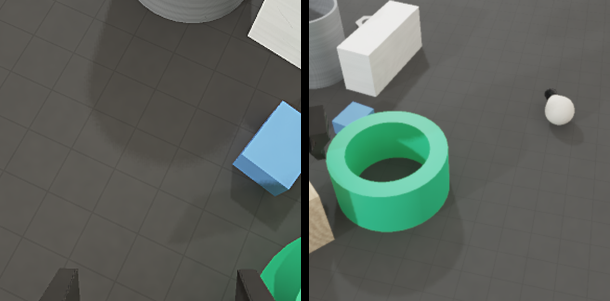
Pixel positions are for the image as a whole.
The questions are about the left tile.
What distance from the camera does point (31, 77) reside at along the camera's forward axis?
0.648 feet

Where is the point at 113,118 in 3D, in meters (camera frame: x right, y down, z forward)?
(-0.020, -0.017, 0.191)

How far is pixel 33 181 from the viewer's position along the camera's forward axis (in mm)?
179

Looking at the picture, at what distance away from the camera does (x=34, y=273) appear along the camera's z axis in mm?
165

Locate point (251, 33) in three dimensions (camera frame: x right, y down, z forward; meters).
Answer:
(0.058, -0.066, 0.207)

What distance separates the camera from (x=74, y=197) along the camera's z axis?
17.7 centimetres

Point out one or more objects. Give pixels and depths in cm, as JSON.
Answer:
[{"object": "block", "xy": [280, 149], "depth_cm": 17.0}]

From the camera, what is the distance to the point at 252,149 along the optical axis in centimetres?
17.0

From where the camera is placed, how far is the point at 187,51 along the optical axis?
20.6cm

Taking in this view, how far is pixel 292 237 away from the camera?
174 millimetres

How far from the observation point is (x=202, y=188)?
0.593 feet
